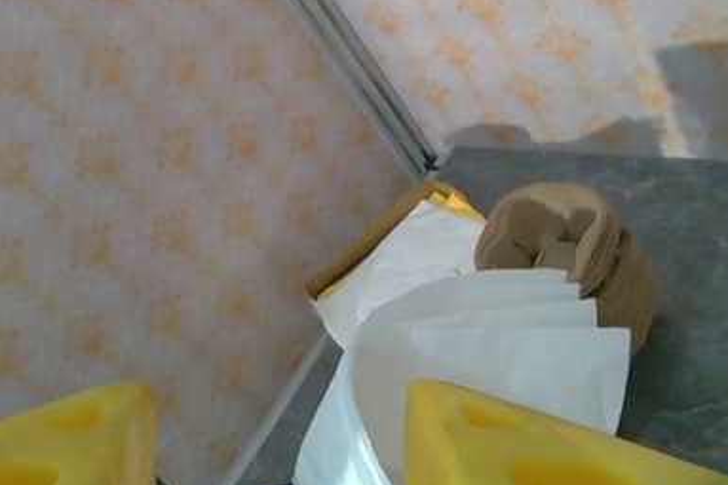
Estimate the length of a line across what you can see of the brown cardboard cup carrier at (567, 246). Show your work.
Actual size ≈ 15.2 cm
Opposite edges: (495, 208), (660, 295)
Apparent size = √((660 − 495)² + (295 − 208)²) = 187 px
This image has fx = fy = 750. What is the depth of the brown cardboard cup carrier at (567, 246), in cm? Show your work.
Distance = focal length × actual size ÷ apparent size = 750 × 15.2 ÷ 187 = 61.0 cm
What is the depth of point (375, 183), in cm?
103.4
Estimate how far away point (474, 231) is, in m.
0.821
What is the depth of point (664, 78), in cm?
71.6
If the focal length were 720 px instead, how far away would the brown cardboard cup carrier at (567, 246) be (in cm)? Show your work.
Distance = focal length × actual size ÷ apparent size = 720 × 15.2 ÷ 187 = 58.5 cm
